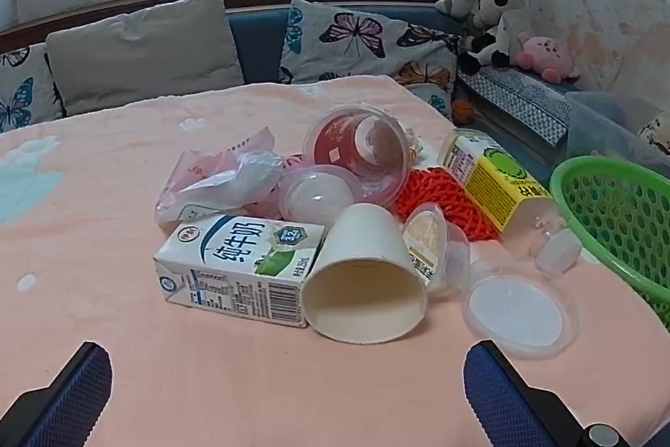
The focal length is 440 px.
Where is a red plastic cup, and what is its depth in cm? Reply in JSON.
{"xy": [360, 151], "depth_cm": 37.7}
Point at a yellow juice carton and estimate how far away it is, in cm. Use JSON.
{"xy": [492, 180], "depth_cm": 33.8}
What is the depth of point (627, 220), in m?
0.461
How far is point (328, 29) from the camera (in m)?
1.289
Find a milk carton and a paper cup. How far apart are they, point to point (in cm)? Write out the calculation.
Milk carton: pixel (239, 269), depth ≈ 27.3 cm
Paper cup: pixel (367, 287), depth ≈ 26.3 cm
Difference across the image ≈ 7.9 cm
Depth difference = 27.3 − 26.3 = 1.0 cm
Total distance = √(difference across the image² + depth difference²) = √(7.9² + 1.0²) = 8.0 cm
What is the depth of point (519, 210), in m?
0.316
